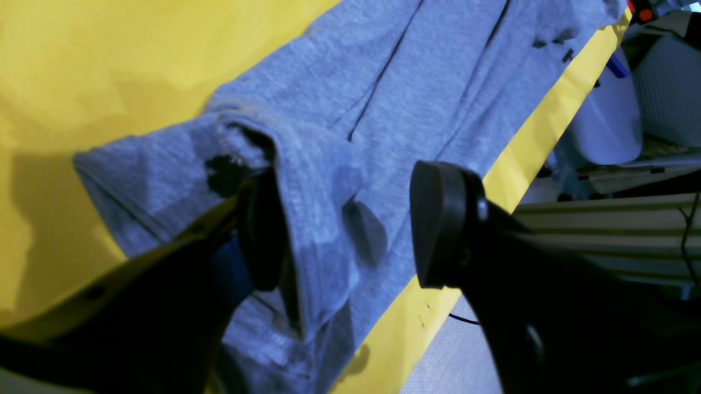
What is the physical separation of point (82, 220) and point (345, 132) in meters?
0.145

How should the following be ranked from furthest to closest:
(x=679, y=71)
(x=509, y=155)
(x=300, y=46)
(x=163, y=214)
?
(x=679, y=71)
(x=509, y=155)
(x=300, y=46)
(x=163, y=214)

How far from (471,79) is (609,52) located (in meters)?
0.331

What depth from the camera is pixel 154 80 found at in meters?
0.152

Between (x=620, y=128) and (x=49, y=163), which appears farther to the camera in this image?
(x=620, y=128)

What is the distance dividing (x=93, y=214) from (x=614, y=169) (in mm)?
1643

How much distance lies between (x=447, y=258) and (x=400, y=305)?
13.6 cm

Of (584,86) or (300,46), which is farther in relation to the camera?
(584,86)

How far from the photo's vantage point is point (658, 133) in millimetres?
1094

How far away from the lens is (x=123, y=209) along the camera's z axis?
0.123 m

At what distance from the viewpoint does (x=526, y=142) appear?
1.001 feet

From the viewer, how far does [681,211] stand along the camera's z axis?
251 mm

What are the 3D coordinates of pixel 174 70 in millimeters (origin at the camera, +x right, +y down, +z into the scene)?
(-96, -69, 157)

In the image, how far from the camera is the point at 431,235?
9.0 cm

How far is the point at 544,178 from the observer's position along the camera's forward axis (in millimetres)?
1431

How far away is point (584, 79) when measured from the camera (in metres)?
0.378

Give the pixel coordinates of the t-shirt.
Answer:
(307, 180)

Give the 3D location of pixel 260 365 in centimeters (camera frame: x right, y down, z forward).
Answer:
(-4.4, 7.6, 13.6)
